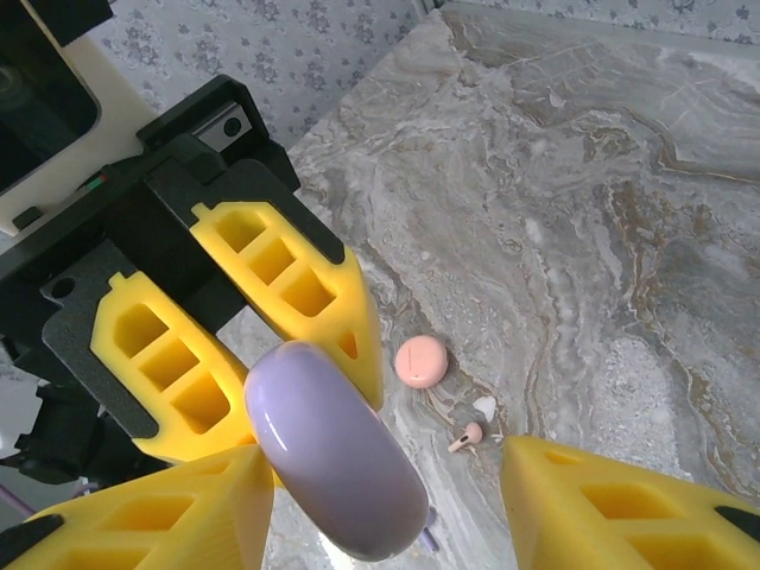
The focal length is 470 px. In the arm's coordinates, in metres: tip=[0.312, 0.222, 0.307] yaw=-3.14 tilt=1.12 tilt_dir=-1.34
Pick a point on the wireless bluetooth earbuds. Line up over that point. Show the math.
Wireless bluetooth earbuds: at (464, 439)
Going straight down, the gripper lands at: (386, 461)
Error right in the image ≈ -0.060 m (measured parallel to the ground, though from here the point appears right of the landing spot)
Error up in the image ≈ 0.091 m
Image right, in the arm's axes = (cos(yaw), sin(yaw)) = (cos(-3.14), sin(-3.14)) = (-1.000, -0.002)
Image up, in the arm's axes = (-sin(yaw), cos(yaw)) = (0.002, -1.000)
Move = error right × image right + error up × image up = -0.060 × (-1.000, -0.002) + 0.091 × (0.002, -1.000) = (0.060, -0.091) m
Target = tip + move = (0.312, 0.222) + (0.060, -0.091) = (0.372, 0.131) m
Length of the move = √(0.060² + (-0.091)²) = 0.109 m
Lined up before the move (within 0.02 m)? 0.109 ≥ 0.02, so no
